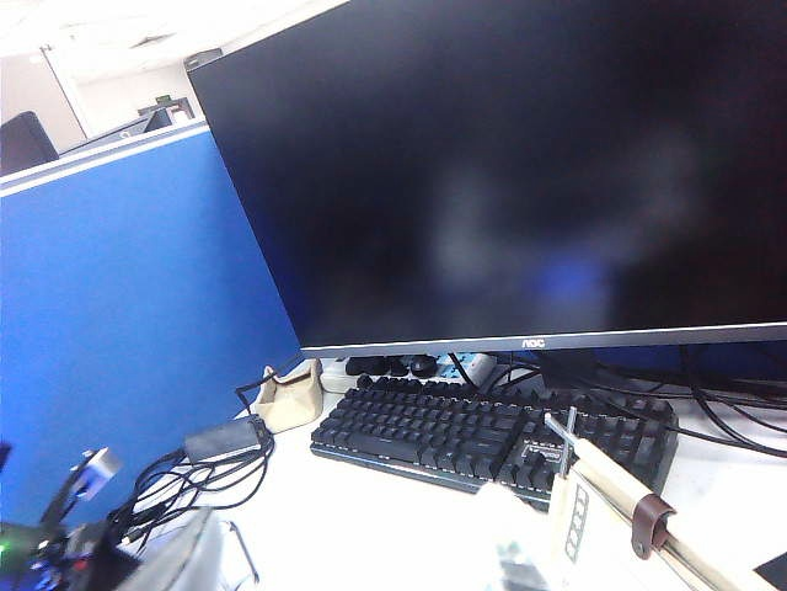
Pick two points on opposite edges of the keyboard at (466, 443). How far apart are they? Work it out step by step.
True size ~ 43.2 cm
Endpoints: (314, 432), (671, 458)
Size in the image = sqrt((671 - 314)**2 + (458 - 432)**2) = 358 px
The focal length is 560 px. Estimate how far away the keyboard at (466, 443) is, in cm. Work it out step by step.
Depth = focal length * true size / size in the image = 560 * 43.2 / 358 = 67.6 cm
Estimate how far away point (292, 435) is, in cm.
82.0
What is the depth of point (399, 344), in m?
0.653
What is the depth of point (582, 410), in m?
0.598
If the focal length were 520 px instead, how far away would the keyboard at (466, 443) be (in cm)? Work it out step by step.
Depth = focal length * true size / size in the image = 520 * 43.2 / 358 = 62.7 cm
